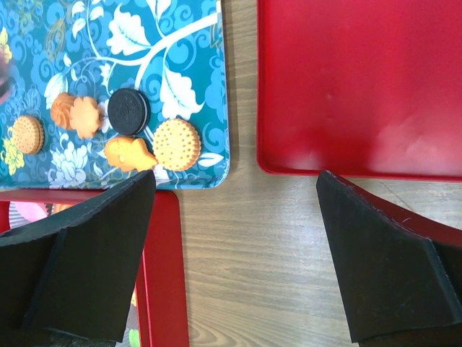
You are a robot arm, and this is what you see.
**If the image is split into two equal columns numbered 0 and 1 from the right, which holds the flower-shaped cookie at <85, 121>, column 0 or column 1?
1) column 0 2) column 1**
2)

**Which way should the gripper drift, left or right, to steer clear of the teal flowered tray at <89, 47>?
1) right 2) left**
1)

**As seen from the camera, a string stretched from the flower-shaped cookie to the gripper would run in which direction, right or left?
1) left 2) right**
2)

